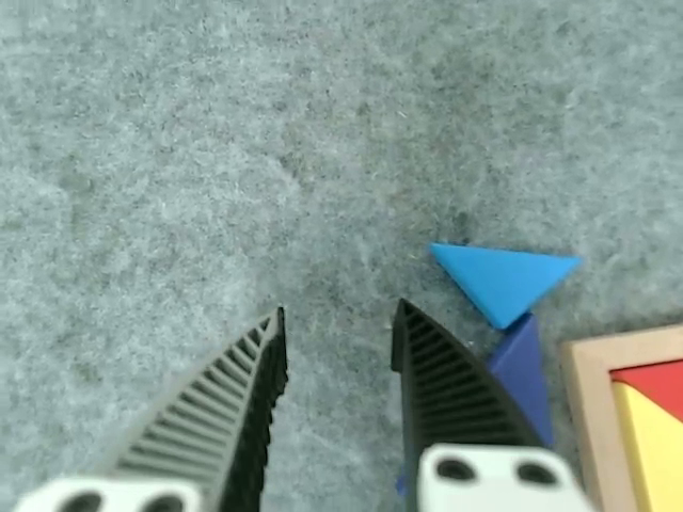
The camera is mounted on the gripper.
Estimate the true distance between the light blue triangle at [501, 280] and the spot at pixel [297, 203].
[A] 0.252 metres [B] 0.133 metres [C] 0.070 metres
C

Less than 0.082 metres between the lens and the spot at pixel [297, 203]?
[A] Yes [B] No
B

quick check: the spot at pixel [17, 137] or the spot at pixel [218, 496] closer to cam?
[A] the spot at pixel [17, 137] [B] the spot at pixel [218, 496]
B

